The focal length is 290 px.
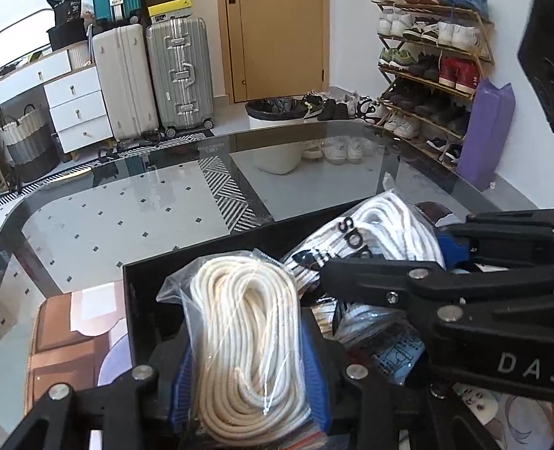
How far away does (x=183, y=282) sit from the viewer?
12.5cm

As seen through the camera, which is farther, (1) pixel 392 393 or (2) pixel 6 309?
(2) pixel 6 309

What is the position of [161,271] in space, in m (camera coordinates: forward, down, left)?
(0.136, 0.024, 0.059)

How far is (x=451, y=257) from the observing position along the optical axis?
0.12 meters

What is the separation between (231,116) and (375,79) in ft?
3.60

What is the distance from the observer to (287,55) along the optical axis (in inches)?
80.73

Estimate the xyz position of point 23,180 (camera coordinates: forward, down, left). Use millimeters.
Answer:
(1302, -326, 1627)

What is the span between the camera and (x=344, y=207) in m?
0.17

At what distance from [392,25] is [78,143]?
193.8cm

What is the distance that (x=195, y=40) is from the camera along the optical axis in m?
1.33

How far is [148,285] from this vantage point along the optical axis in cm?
13.4

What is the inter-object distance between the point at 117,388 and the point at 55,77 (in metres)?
1.81

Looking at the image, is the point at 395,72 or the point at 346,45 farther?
the point at 346,45

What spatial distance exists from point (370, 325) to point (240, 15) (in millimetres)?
2283

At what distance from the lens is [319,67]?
2.21 m

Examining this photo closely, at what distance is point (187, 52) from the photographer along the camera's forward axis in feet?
4.45
